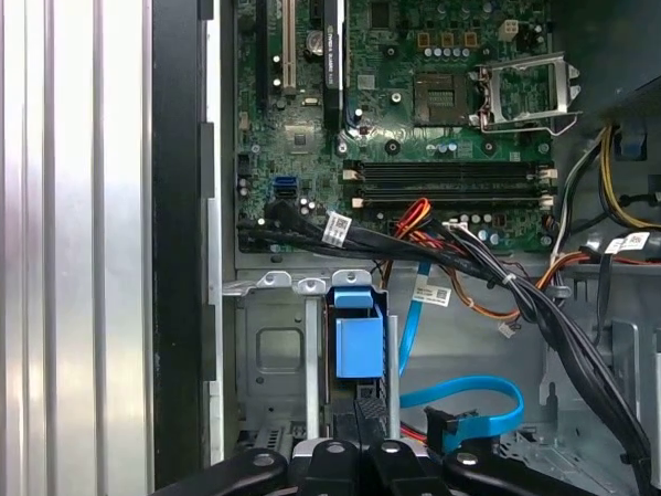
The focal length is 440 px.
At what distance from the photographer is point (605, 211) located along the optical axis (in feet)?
1.049

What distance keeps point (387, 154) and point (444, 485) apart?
0.905 ft

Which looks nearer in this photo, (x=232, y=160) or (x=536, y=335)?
(x=232, y=160)

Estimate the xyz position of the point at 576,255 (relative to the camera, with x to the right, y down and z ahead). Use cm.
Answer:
(17.6, 0.6, 31.3)

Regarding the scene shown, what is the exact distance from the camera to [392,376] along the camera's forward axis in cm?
20.4

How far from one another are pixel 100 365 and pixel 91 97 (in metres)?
0.216

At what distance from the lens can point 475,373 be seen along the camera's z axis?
354 millimetres

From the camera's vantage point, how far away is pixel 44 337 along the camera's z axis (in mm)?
346

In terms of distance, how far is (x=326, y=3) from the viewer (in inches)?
10.68

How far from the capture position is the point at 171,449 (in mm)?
175

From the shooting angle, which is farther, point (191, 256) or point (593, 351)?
point (593, 351)

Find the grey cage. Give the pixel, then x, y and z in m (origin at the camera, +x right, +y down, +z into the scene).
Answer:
[270,356], at (-0.047, 0.086, 0.346)

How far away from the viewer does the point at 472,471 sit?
0.103 meters

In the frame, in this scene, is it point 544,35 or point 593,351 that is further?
point 544,35

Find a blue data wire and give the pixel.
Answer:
(497, 425)

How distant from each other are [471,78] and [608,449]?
279 mm

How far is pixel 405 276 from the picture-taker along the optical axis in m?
0.350

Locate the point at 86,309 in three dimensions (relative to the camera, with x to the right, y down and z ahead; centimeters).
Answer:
(-19.6, 5.0, 34.7)

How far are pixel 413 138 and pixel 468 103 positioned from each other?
0.169 ft
